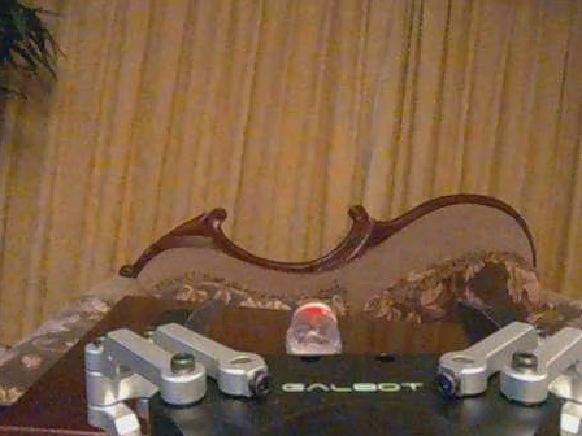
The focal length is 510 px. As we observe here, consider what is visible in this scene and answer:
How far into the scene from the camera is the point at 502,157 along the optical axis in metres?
2.70

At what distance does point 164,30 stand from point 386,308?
65.81 inches

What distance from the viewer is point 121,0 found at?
2414 mm

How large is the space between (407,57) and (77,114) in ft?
5.45

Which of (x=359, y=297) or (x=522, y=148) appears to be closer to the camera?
(x=359, y=297)

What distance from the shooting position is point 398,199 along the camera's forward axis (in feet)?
8.62

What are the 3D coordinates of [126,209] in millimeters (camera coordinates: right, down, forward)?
(-794, -43, 2506)

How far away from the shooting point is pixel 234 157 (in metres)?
2.53

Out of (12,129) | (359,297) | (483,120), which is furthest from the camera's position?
(483,120)

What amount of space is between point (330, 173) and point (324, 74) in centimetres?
49.9

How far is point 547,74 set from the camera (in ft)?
8.86

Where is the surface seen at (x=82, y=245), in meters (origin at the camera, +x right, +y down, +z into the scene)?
(-1.000, 0.132, 2.497)

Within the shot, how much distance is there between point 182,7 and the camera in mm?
2445

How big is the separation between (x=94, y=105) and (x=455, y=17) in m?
1.89

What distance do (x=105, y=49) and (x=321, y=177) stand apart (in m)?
1.21

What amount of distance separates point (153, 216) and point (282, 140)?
28.76 inches

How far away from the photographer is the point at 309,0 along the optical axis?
2.51 m

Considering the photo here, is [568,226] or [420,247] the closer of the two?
[420,247]

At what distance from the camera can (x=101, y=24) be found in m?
2.41

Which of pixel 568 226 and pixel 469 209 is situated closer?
pixel 469 209

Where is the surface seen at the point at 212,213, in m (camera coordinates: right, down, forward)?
(-0.307, -0.020, 2.024)

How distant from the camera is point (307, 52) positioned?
99.52 inches

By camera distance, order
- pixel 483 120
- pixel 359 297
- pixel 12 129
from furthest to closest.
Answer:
pixel 483 120 > pixel 12 129 > pixel 359 297
